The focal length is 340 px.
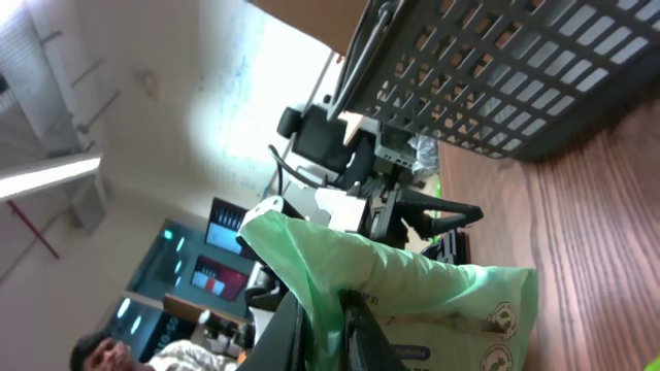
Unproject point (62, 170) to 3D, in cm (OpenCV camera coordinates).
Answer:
(-201.4, -10.4, 252.2)

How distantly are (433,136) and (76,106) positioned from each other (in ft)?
10.93

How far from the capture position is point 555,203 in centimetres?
39.2

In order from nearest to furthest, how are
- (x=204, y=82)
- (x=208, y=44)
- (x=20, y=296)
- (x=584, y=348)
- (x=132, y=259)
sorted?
(x=584, y=348) < (x=208, y=44) < (x=204, y=82) < (x=20, y=296) < (x=132, y=259)

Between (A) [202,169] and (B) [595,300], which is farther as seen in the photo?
(A) [202,169]

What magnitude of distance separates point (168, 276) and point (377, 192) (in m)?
2.62

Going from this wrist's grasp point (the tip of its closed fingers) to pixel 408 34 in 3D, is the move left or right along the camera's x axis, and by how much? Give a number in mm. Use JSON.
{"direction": "right", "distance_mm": 79}

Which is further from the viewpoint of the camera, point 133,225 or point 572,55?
point 133,225

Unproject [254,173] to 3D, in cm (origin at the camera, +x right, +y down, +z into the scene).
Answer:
(-74.6, -10.9, 343.8)

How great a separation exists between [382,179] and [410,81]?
2.30 metres

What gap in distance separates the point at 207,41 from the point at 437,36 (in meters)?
2.54

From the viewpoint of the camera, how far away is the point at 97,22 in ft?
7.97

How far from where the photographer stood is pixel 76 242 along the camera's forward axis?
136.94 inches

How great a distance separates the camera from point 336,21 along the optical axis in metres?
0.73

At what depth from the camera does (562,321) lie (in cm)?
33.0

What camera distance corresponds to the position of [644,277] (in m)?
0.28

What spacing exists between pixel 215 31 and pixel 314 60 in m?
0.74

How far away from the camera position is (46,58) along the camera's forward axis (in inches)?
91.80

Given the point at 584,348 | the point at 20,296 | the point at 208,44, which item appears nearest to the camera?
the point at 584,348

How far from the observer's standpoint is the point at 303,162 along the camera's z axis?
10.083 feet

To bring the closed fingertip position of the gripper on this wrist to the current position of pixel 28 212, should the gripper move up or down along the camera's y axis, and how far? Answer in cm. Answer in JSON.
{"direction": "down", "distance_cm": 20.9}

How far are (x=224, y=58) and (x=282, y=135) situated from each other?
2.408ft

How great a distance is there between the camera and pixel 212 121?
3.01 metres

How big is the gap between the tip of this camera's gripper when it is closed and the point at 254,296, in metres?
0.33

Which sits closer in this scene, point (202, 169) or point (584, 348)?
point (584, 348)

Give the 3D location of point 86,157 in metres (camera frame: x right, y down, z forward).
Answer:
(-2.036, -0.229, 2.803)

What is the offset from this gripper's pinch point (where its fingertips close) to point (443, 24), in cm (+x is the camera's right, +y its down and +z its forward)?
(10.9, -18.4, 21.6)
